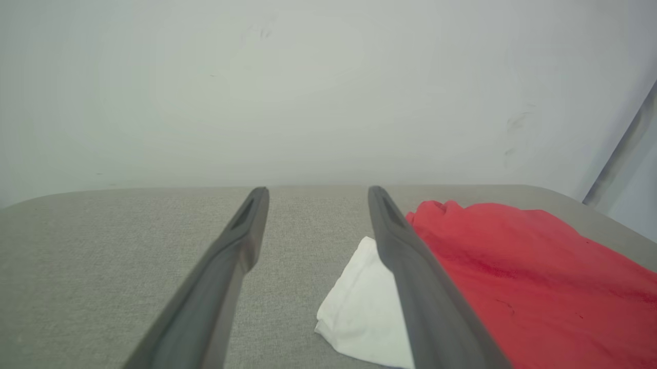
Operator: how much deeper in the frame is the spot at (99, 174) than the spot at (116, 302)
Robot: 0.333m
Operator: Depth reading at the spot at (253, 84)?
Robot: 0.532m
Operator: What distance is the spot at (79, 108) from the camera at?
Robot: 0.483m
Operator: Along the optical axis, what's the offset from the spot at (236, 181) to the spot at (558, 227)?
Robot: -0.311m
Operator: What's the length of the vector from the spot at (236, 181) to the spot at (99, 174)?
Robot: 0.299m
